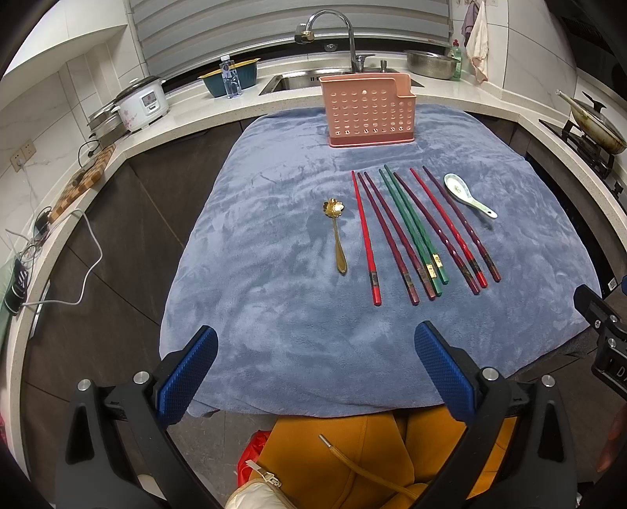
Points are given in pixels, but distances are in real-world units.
dist the point at (138, 178) to the point at (133, 341) ... 26 inches
sensor-to-point at (164, 204) distance ... 36 inches
depth difference (the point at (226, 271) farther than the point at (316, 416)) ... 4 inches
dist the point at (316, 416) to the point at (450, 370) ... 7 inches
true distance the point at (164, 204) to the point at (333, 300) ... 39 inches
